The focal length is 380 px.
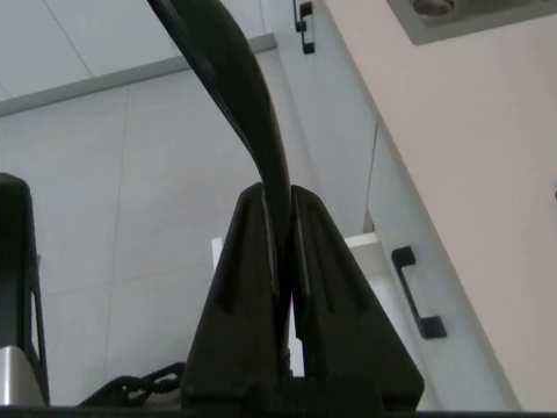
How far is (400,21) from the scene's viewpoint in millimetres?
417

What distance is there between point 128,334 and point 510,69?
109.1 centimetres

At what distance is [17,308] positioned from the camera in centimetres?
31.0

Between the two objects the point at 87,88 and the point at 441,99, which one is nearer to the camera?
the point at 441,99

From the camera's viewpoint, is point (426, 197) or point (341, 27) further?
point (341, 27)

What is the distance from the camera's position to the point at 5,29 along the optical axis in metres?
1.32

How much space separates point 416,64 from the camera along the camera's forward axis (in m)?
0.38

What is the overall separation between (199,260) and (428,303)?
86.1 cm

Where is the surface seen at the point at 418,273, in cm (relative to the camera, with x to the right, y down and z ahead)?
(14.4, 6.7, 40.2)

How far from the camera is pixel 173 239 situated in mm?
1215

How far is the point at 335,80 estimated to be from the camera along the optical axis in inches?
21.37

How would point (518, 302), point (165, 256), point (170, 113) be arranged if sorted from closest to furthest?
point (518, 302), point (165, 256), point (170, 113)

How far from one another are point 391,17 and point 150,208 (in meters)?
1.07

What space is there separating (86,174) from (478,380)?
149.6 centimetres

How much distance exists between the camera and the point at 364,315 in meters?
0.08

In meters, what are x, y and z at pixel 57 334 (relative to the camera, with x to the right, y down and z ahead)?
(-0.687, 0.392, 1.122)

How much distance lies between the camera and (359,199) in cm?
61.8

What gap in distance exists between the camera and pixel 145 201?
1323mm

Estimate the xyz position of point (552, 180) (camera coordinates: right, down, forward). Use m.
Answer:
(0.204, -0.021, 0.294)

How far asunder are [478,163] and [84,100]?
1.83 metres

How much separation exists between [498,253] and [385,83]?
0.19 m

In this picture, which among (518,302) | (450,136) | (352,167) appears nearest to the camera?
(518,302)

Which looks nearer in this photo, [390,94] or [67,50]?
[390,94]
